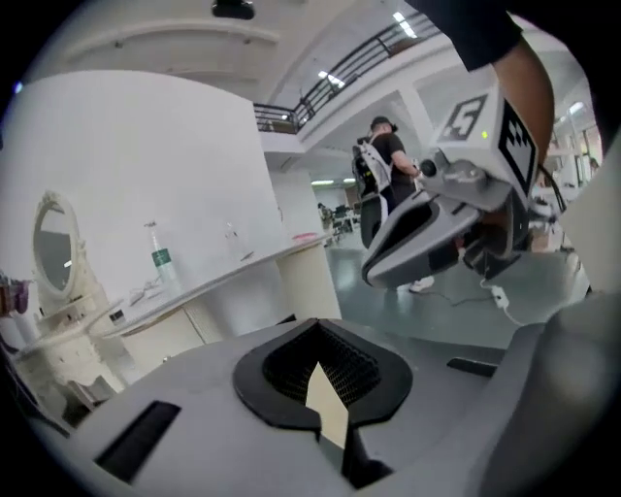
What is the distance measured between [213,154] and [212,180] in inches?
5.19

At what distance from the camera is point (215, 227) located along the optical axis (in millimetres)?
623

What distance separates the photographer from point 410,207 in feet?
0.384

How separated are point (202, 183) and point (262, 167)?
33.0 centimetres

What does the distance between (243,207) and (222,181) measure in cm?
16.6

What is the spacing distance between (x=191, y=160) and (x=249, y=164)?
0.293 metres

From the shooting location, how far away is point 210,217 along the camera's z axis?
601 mm

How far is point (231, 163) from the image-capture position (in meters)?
0.623

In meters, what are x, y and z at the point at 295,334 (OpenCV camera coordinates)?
(-0.011, 0.054, 0.084)

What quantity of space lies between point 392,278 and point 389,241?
0.124 ft

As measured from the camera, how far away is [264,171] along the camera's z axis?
74.1cm

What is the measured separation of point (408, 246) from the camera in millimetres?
86

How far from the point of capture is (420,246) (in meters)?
0.078

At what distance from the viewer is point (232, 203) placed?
657mm

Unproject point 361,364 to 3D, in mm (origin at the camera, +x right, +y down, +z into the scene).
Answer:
(25, 61, 64)

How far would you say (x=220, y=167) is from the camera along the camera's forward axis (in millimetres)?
594

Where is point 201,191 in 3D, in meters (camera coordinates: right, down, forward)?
(-0.520, -0.267, 0.557)

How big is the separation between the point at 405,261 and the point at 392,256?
0.035 ft

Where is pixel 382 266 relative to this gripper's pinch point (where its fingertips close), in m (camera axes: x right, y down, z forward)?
(0.040, -0.041, -0.015)
